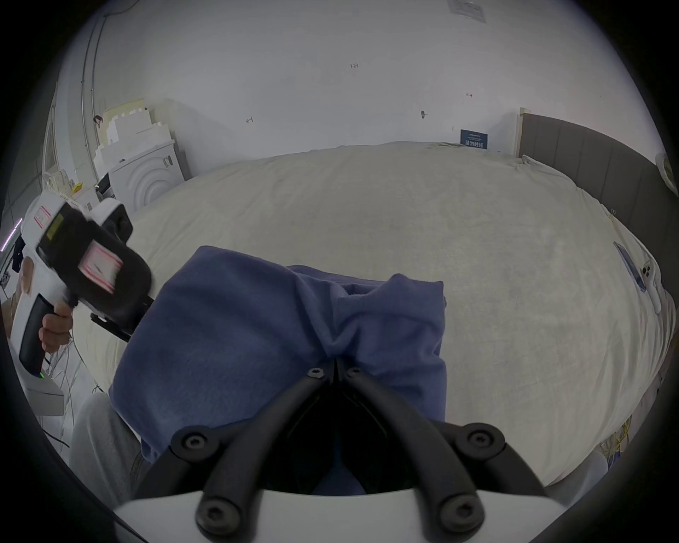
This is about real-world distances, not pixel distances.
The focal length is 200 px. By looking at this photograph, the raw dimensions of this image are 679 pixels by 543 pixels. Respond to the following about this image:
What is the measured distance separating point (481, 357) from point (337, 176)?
426 millimetres

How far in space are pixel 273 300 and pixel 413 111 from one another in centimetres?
116.3

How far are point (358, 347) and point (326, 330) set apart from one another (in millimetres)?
21

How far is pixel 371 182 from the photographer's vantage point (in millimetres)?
373

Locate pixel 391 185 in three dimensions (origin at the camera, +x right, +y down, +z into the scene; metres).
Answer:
(0.099, -0.164, 0.352)

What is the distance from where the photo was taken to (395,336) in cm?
11.1

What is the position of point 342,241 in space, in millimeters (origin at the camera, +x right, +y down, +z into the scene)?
(3, -36, 234)

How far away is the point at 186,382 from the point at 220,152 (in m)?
1.471

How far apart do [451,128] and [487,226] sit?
99.0cm

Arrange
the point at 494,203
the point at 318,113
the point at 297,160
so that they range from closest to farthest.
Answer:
the point at 494,203, the point at 297,160, the point at 318,113

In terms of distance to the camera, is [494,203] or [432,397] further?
[494,203]

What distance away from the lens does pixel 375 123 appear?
34.17 inches

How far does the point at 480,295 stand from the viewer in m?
0.155

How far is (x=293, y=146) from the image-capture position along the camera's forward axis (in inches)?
39.60

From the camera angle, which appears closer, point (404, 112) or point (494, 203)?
point (494, 203)

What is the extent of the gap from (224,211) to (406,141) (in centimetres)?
96.8

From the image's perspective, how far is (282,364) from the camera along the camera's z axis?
11.5cm

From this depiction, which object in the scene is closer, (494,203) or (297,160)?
(494,203)

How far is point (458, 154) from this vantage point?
604 mm

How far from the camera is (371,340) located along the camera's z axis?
110 millimetres

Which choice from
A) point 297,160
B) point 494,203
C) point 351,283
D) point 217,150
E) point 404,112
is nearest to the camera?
point 351,283

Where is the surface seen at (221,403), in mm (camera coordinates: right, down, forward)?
(-76, 84, 96)

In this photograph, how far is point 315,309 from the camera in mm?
121
